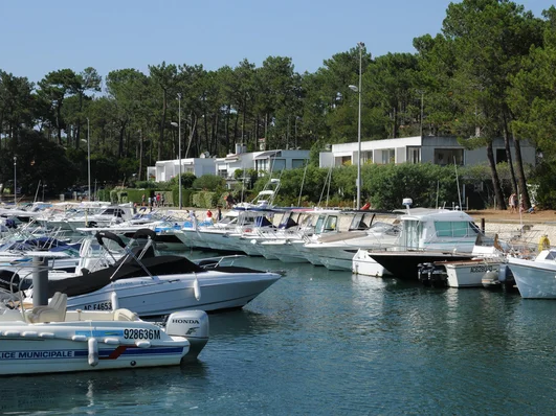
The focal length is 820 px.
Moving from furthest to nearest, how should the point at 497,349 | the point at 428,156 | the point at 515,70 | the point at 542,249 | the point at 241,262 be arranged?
the point at 428,156, the point at 515,70, the point at 241,262, the point at 542,249, the point at 497,349

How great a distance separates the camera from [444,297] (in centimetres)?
2913

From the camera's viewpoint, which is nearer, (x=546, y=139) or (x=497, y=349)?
(x=497, y=349)

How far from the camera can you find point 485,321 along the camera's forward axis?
2454cm

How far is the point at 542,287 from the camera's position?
27.4 m

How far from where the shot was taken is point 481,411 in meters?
15.8

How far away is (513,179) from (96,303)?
3979 cm

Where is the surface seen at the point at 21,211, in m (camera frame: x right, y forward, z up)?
(-19.68, 63.46, -0.28)

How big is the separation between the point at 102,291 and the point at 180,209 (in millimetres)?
49583

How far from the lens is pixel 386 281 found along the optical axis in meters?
33.4

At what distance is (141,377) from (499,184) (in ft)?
144

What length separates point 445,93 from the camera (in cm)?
5601

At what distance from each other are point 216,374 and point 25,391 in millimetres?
3995

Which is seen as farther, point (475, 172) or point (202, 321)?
point (475, 172)

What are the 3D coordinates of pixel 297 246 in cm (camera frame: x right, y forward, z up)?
(97, 3993, -185)

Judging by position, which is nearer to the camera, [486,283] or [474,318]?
[474,318]

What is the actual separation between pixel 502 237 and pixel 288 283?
12189mm

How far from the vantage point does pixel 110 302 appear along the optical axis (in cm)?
2191

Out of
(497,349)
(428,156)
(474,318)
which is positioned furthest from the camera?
(428,156)

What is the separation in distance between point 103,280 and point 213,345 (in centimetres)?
369

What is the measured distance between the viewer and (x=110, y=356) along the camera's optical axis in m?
17.5

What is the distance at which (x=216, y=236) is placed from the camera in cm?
4655

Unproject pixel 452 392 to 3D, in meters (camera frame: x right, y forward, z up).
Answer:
(3.64, 17.08, -3.84)
